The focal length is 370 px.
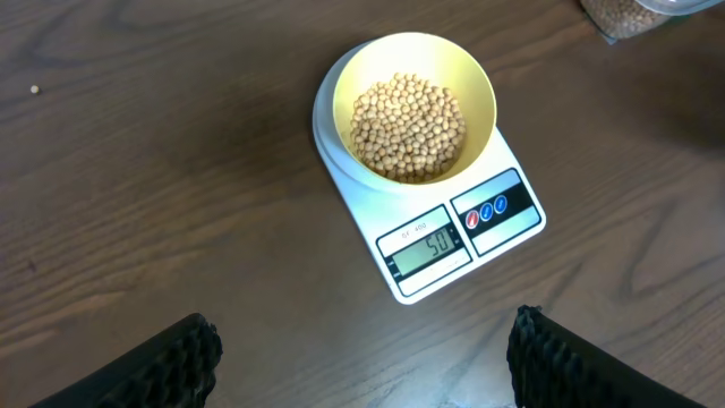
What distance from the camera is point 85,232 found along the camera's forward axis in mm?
320

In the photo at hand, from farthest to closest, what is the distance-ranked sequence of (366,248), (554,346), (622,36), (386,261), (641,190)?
(622,36) → (641,190) → (366,248) → (386,261) → (554,346)

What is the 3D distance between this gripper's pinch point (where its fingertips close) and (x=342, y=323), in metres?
0.230

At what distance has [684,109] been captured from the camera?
0.369 meters

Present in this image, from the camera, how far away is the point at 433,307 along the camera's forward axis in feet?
1.050

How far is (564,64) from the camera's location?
0.373m

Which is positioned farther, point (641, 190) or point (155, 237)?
point (641, 190)

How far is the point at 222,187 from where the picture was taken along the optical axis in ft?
1.094

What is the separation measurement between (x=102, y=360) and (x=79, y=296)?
2.28 inches

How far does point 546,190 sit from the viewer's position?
13.61 inches

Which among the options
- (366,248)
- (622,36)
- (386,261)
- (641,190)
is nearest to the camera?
(386,261)

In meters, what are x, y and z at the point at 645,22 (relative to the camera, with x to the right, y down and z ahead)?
(0.265, -0.173, 0.345)

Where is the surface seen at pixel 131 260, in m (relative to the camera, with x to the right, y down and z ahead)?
(-0.203, 0.048, 0.317)

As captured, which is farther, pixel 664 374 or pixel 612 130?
pixel 612 130

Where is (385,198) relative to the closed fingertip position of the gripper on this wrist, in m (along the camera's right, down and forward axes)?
(0.018, -0.039, 0.217)

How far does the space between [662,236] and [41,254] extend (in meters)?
0.560

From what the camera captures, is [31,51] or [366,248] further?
[31,51]

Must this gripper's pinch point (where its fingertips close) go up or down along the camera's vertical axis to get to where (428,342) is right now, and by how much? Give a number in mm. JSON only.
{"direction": "down", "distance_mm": 84}

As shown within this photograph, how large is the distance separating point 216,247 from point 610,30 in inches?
17.32

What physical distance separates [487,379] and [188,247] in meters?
0.282

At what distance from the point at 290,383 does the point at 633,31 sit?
0.463 metres

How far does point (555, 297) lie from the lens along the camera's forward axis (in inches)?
12.87

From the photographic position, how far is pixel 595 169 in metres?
0.352

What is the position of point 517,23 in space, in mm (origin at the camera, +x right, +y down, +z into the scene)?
(158, -189, 380)

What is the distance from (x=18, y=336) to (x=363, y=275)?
289 mm

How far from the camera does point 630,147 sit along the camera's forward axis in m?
0.358

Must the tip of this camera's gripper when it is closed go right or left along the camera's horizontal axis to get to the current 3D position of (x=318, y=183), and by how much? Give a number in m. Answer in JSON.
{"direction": "left", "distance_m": 0.042}
